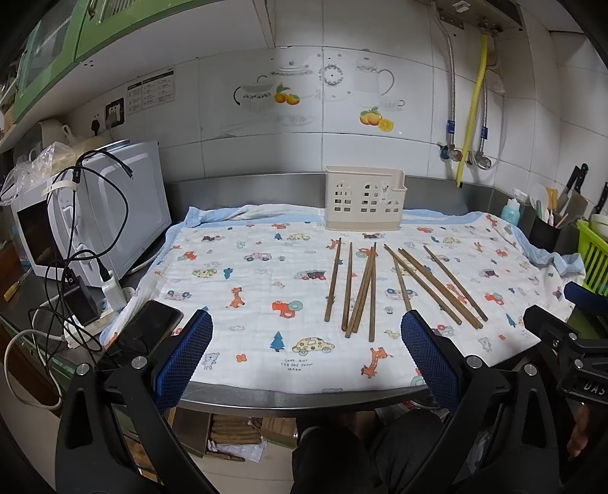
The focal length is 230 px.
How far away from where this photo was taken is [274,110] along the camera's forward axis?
0.532 m

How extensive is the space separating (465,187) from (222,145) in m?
0.768

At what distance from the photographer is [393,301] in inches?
13.57

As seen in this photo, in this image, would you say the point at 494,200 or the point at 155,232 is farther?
the point at 494,200

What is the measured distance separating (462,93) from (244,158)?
0.706m

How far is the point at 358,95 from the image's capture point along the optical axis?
1.703 feet

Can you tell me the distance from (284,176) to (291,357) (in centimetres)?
46.4

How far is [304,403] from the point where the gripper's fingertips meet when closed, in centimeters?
15.6

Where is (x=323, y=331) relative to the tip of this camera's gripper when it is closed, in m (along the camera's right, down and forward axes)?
(0.023, 0.079, 0.168)

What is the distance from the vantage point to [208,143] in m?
0.559

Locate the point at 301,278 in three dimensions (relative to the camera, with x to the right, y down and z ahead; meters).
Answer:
(-0.009, 0.056, 0.398)

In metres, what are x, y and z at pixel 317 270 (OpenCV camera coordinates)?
(0.019, 0.043, 0.418)

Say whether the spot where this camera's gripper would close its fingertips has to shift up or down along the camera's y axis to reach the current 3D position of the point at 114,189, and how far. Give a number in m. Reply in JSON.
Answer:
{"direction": "up", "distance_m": 0.144}

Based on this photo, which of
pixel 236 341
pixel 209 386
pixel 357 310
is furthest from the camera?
pixel 357 310

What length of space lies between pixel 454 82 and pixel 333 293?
0.670 metres

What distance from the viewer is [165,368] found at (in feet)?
0.202

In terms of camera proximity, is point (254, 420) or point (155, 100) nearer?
point (155, 100)

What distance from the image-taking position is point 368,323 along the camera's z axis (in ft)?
1.008

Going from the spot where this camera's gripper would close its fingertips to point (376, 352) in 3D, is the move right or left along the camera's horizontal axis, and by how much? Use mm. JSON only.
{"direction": "right", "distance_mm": 88}

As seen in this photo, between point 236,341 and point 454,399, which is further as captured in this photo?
point 236,341

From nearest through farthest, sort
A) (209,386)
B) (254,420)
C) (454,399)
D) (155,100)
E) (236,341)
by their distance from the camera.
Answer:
1. (454,399)
2. (209,386)
3. (236,341)
4. (155,100)
5. (254,420)

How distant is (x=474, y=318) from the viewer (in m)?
0.288

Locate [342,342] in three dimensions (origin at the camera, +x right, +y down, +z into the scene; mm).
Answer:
(46, 124, 281)

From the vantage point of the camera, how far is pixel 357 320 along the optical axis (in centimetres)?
31.3

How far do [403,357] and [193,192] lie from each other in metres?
0.631

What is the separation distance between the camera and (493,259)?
1.426 ft

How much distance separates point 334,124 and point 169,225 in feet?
1.724
